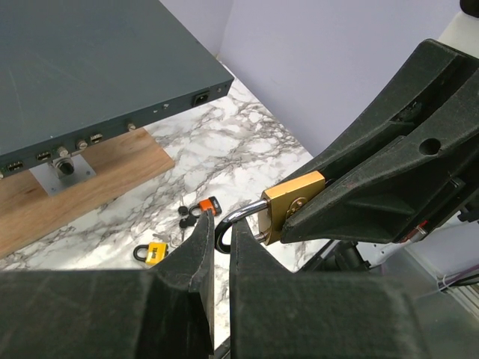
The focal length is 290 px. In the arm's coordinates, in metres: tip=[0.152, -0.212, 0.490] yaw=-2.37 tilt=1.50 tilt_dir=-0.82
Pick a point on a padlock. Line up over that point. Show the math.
Padlock: at (285, 198)
Where the gripper would land: (147, 343)
Error right in the picture ≈ 0.021 m
Error up in the picture ≈ 0.003 m
Picture right, in the arm's axes = (cos(yaw), sin(yaw)) = (cos(-2.37), sin(-2.37)) = (-0.717, -0.697)
Picture up, in the arm's axes = (-sin(yaw), cos(yaw)) = (0.697, -0.717)
Move = error right × picture right + error up × picture up = 0.021 × (-0.717, -0.697) + 0.003 × (0.697, -0.717) = (-0.013, -0.017) m
New position = tip + move = (0.152, -0.212) + (-0.013, -0.017) = (0.139, -0.229) m
Length of the move = √((-0.013)² + (-0.017)²) = 0.021 m
Already lined up (within 0.02 m)? 0.021 ≥ 0.02, so no
